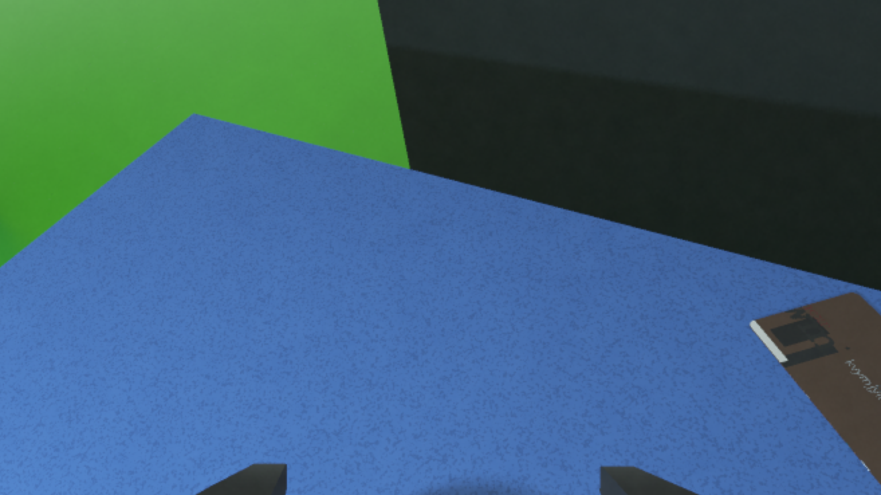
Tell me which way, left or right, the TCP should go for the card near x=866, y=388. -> Right, judging by the image.
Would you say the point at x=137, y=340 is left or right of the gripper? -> Going by the photo, left.
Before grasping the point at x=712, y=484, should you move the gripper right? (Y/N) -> Y.
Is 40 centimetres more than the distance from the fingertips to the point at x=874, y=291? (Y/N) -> Y.
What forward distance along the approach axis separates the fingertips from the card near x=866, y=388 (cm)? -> It's 13.9 centimetres.
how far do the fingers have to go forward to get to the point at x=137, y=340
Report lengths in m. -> Roughly 0.228 metres ahead of the tips.
